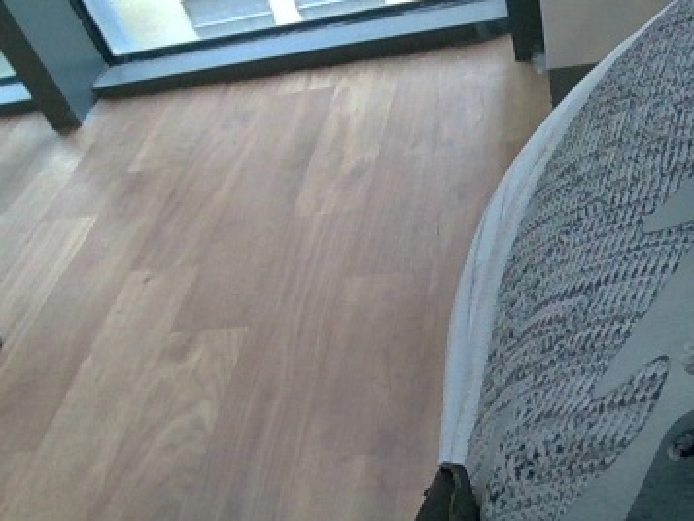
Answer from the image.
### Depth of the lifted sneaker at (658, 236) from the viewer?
10.0 cm.

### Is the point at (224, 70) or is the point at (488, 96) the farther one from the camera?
The point at (224, 70).

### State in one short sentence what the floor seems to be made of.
The floor seems to be made of wood planks or a wood-look laminate.

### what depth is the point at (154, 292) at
104.1 cm.

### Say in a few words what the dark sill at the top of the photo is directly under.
The glass window pane

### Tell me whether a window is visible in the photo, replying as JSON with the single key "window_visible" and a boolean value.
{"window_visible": true}

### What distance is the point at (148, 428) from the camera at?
85.2 cm.

